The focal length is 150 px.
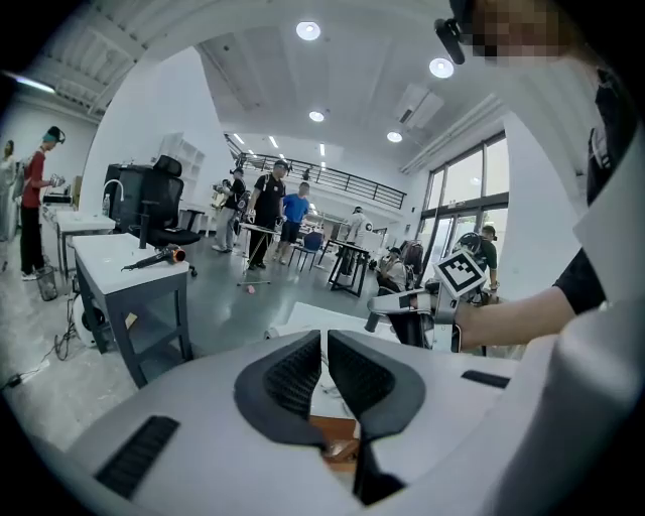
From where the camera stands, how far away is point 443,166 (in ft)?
12.66

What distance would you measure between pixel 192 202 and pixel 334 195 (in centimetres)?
454.6

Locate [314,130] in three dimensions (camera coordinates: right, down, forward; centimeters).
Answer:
(-25.5, -487.0, 489.3)

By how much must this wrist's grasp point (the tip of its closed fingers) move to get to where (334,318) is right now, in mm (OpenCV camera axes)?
(40, 188, 449)

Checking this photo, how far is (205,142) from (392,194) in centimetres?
612.1

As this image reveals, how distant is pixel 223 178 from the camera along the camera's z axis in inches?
132.57

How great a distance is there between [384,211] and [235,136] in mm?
7426

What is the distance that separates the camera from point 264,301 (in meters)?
1.39

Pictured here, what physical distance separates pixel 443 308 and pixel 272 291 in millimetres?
1675

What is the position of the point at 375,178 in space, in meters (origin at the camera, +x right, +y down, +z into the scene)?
(2.153, -3.107, 5.525)

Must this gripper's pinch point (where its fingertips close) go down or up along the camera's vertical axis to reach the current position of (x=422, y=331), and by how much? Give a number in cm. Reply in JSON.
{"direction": "down", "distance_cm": 6.4}

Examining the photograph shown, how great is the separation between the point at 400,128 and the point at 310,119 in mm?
3268

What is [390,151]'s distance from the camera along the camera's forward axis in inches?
194.63

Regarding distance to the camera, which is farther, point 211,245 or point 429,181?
point 429,181

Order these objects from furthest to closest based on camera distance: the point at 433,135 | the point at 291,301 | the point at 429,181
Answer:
1. the point at 429,181
2. the point at 433,135
3. the point at 291,301

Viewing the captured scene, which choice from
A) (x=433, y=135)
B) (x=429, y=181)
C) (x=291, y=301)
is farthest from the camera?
(x=429, y=181)

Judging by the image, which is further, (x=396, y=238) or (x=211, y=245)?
(x=396, y=238)

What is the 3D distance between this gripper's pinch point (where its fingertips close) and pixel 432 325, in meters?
0.19

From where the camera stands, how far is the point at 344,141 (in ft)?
16.51

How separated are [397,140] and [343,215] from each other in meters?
3.33

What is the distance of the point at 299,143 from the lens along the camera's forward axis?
5406mm

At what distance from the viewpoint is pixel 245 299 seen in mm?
1302

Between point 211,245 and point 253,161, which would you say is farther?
point 253,161

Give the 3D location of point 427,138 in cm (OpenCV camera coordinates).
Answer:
(358.0, -398.0, 373.7)

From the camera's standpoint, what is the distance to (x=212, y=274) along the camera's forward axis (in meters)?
1.52

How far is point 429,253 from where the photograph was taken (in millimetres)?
4003

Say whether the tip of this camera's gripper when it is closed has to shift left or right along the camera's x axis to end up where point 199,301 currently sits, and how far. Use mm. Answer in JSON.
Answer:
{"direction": "left", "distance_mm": 1000}
